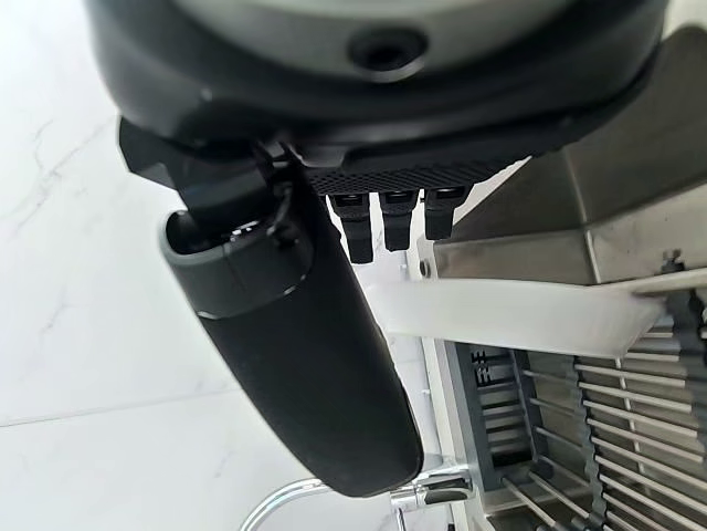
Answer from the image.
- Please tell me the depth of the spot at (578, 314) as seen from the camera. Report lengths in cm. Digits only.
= 17.0
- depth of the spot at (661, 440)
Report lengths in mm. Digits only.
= 217
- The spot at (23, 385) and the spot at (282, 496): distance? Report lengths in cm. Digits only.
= 40.8
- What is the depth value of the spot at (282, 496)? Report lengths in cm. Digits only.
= 42.8
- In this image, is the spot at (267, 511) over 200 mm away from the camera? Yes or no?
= Yes
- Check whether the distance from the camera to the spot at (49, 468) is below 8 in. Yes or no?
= No
